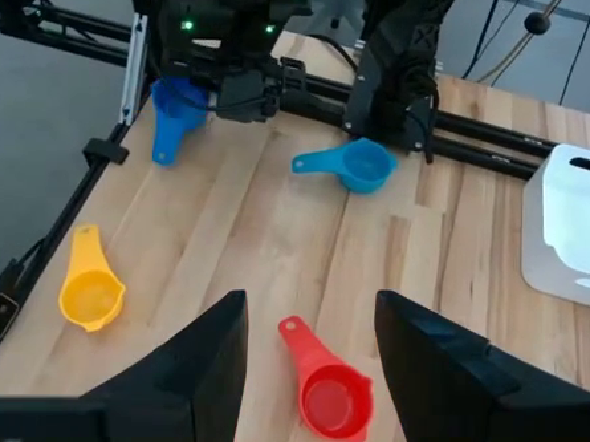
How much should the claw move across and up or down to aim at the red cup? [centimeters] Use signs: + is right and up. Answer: [+5.4, -27.2]
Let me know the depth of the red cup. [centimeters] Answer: 47.2
